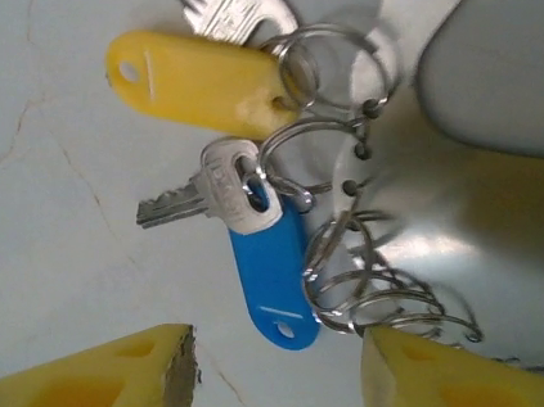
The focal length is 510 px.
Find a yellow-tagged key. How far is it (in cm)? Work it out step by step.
Location: (194, 81)
Edge pixels: (193, 124), (211, 41)
Apparent span = √((211 - 193)² + (124 - 41)²) = 85 px
Actual span ≈ 1.9 cm
Depth = focal length × actual span / apparent span = 510 × 1.9 / 85 = 11.4 cm
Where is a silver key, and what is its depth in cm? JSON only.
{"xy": [224, 10], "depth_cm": 10.9}
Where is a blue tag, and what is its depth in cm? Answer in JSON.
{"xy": [269, 257], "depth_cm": 12.7}
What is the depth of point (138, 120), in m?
0.135
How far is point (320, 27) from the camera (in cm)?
10.1
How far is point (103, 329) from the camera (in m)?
0.187
